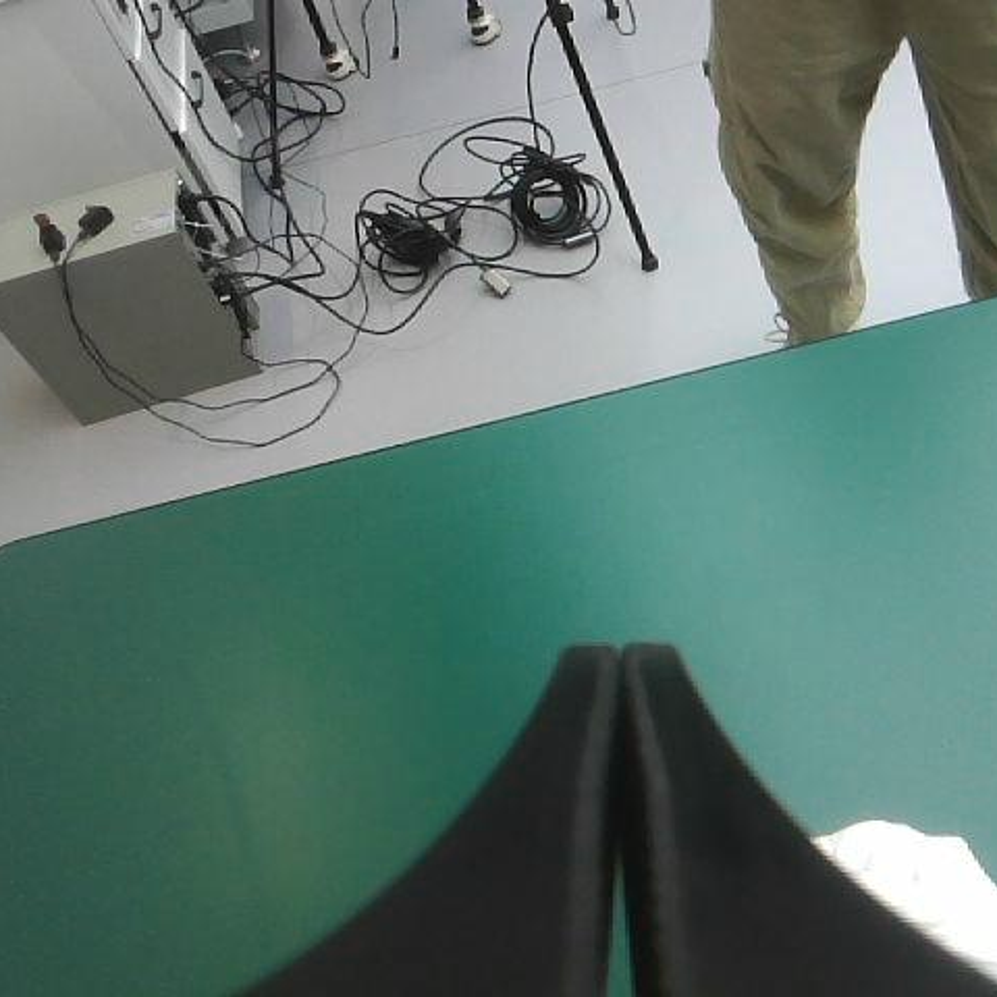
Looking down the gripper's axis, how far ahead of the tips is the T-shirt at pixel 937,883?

9.1in

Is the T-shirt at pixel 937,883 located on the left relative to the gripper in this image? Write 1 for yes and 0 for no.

0

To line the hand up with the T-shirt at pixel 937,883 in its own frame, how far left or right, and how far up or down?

5.2in to the right, 9.7in down

